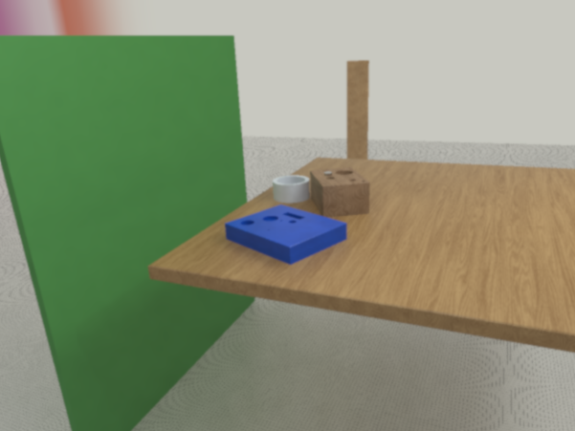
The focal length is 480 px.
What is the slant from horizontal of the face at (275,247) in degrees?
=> ~89°
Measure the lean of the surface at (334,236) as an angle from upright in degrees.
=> ~0°
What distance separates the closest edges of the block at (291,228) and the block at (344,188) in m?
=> ~0.067 meters
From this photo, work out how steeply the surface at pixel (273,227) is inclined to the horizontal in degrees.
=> ~0°
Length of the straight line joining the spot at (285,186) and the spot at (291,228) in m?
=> ~0.287 meters
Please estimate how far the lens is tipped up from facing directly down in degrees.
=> ~71°
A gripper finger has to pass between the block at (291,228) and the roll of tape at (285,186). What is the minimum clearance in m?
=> ~0.123 meters
